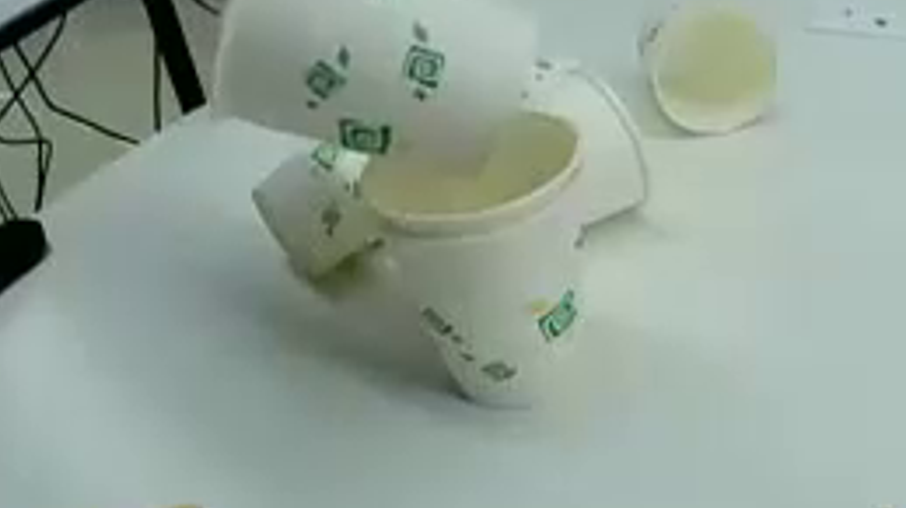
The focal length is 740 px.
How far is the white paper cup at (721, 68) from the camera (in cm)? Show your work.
True size ~ 7.5 cm
Edges: (645, 68), (774, 68)
Size in pixels = 774 - 645 = 129 px
Depth = focal length * true size / size in pixels = 740 * 7.5 / 129 = 43.0 cm
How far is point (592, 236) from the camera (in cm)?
35.1
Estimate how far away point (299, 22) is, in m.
0.187
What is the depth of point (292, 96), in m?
0.196
